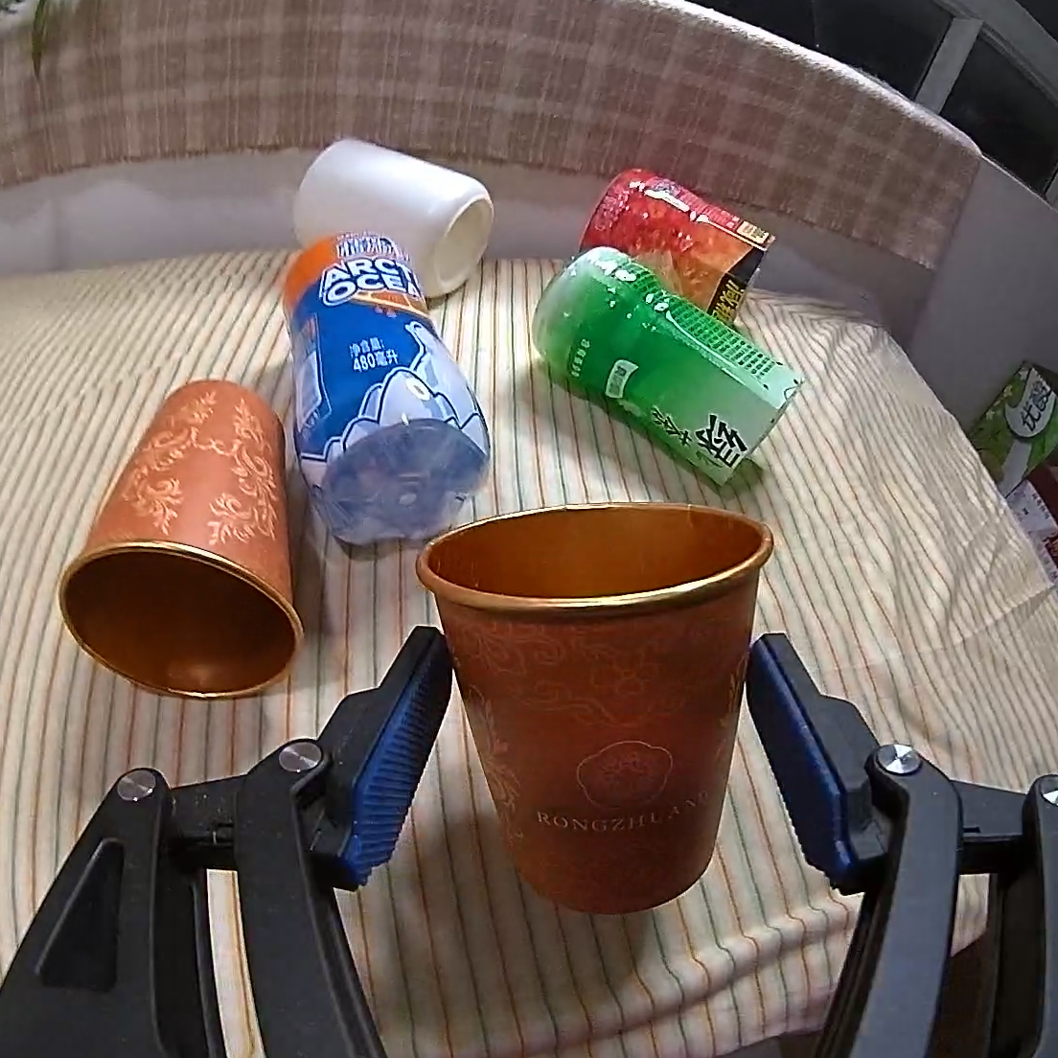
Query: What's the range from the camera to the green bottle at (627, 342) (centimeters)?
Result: From where the picture was taken, the green bottle at (627, 342) is about 25.0 centimeters away.
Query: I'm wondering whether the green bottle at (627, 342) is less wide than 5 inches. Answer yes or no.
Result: Yes
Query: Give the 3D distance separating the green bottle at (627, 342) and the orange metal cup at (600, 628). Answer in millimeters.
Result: Measured in 3D, the distance from the green bottle at (627, 342) to the orange metal cup at (600, 628) is 184 millimeters.
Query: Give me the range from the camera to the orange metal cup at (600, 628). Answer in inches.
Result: The estimated depth of the orange metal cup at (600, 628) from the camera is 3.4 inches.
